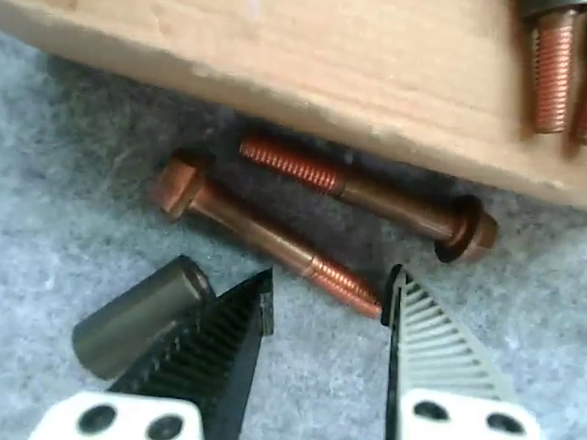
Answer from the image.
### Depth of the dark sleeve @ (x=138, y=316) from the viewer?
10.4 centimetres

### What's the camera's distance to the copper bolt @ (x=367, y=192)?
11.2 centimetres

### From the viewpoint of this shot, is the spot at pixel (x=359, y=392) under 7 centimetres away?
nope

### Find the distance between the spot at pixel (x=78, y=134) and the camera.
10.6 centimetres

### Give an estimate of the distance between the dark sleeve @ (x=138, y=316) and the copper bolt @ (x=367, y=192).
6.7 centimetres

### If I'm looking through this camera, how far away is the spot at pixel (x=63, y=398)?
11.8 centimetres

